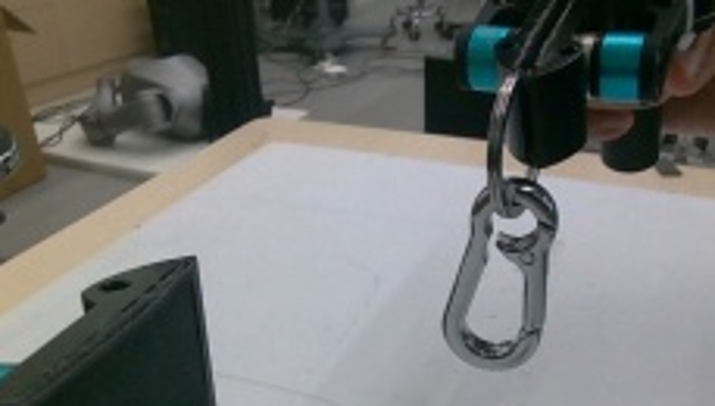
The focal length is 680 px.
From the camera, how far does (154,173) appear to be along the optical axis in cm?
221.9

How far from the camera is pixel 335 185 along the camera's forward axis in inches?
23.14

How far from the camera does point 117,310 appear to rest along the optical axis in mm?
77

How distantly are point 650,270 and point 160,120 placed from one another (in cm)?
212.2

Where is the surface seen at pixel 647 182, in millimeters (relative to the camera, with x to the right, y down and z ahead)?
(258, -19, 574)

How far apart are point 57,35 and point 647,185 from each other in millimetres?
2867

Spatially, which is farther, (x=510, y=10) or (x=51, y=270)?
(x=51, y=270)

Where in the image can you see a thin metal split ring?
[507, 110]

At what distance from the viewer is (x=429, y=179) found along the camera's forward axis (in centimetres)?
59.4

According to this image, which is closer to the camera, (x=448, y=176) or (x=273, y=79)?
(x=448, y=176)

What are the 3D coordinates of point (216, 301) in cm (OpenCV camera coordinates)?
(-8.6, 6.2, 43.9)

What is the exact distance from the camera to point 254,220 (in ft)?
1.76

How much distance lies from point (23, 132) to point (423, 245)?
1995 mm

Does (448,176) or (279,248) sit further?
(448,176)

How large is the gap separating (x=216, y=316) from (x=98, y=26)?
3.00 m

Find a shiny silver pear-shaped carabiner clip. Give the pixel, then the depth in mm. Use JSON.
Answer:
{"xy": [501, 282], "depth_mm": 436}

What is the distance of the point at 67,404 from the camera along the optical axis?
64 mm

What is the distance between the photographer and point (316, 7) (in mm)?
3654

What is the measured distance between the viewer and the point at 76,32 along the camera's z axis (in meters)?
3.04
